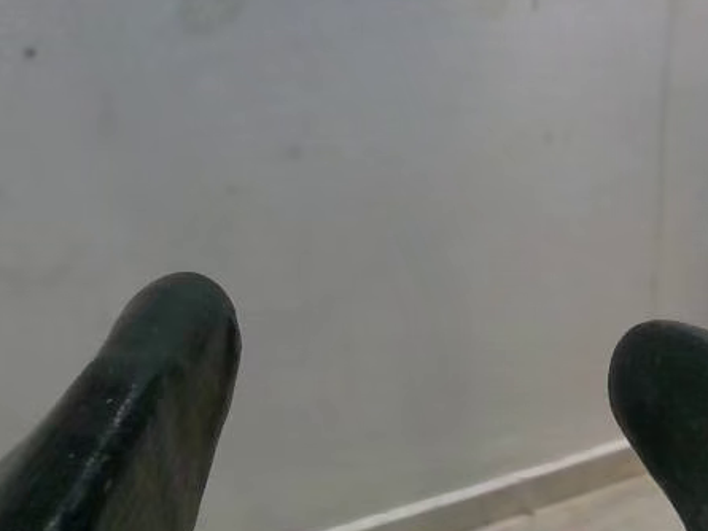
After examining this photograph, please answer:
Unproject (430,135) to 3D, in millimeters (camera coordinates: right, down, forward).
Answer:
(92, -156, 781)

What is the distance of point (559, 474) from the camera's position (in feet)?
3.30

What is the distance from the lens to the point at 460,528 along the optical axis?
100.5cm

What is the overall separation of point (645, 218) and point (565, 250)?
4.76 inches

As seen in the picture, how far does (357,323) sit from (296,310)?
0.08 meters

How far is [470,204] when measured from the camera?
81.2cm

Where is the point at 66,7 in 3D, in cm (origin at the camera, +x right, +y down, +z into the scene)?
(-27.4, -24.6, 64.0)

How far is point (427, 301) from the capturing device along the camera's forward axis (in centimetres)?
84.0

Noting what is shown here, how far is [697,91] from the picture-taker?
814 mm

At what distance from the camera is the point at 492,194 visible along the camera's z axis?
0.81 m

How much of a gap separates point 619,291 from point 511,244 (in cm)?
19.2

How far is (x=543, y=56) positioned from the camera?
769mm

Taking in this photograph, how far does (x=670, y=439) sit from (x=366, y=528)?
3.121 ft

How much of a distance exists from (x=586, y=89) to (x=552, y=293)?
0.27 meters

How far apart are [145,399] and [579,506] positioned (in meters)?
1.10

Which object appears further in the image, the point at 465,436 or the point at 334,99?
the point at 465,436

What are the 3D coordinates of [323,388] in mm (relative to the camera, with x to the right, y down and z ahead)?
(-40, 162, 850)

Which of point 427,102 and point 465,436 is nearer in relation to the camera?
point 427,102

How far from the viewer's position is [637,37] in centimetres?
78.0

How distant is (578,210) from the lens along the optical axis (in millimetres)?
838
